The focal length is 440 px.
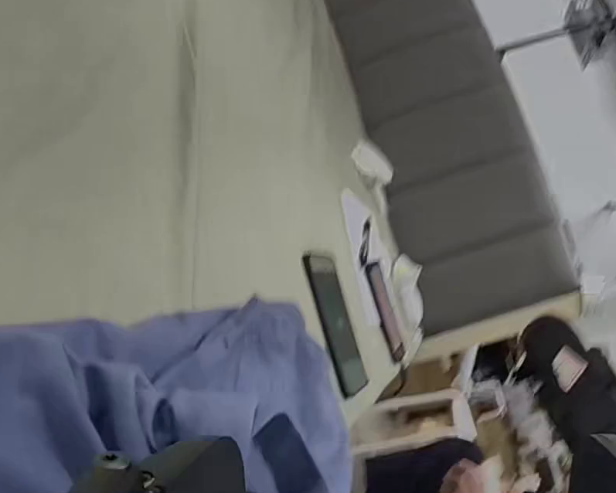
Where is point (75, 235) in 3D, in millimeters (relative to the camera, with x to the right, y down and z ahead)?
(-123, -6, 215)

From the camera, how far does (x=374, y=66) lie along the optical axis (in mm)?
958

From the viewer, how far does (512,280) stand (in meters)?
0.83

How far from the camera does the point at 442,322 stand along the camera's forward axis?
88.4cm

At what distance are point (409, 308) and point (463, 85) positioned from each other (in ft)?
1.65

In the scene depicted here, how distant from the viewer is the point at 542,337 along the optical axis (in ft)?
0.77

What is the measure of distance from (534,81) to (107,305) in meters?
7.01

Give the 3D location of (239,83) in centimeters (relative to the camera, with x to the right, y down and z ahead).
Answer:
(-7.9, -17.5, 45.7)

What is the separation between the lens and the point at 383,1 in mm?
956

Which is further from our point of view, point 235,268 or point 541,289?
point 541,289

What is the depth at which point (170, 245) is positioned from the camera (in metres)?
0.29

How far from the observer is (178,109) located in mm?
337

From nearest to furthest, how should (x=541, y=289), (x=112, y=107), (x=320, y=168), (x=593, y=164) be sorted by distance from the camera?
(x=112, y=107) < (x=320, y=168) < (x=541, y=289) < (x=593, y=164)

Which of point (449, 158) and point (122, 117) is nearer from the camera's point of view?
point (122, 117)

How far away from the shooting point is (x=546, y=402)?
0.23 m

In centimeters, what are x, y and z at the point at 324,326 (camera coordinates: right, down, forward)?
(1.6, 8.6, 46.8)

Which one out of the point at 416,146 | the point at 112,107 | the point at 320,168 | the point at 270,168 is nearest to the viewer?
the point at 112,107

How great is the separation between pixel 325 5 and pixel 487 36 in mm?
414

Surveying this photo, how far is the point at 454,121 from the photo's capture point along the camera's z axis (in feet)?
2.89

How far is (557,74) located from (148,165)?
7.03 metres

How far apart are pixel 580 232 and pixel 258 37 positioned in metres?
6.54

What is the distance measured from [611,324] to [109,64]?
23.333ft

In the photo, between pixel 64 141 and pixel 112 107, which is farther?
pixel 112 107
